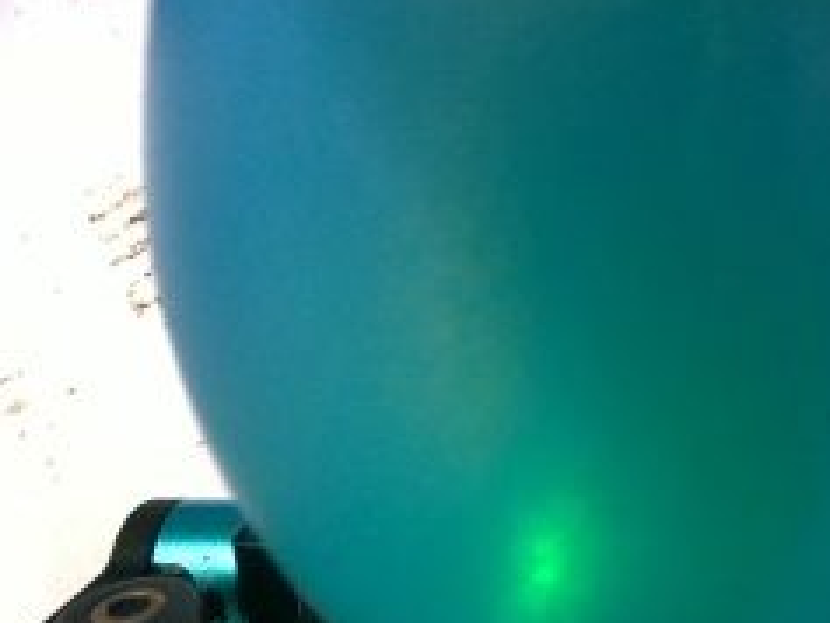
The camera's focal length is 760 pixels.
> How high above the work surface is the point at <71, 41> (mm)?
0
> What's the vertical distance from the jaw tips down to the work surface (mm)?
81
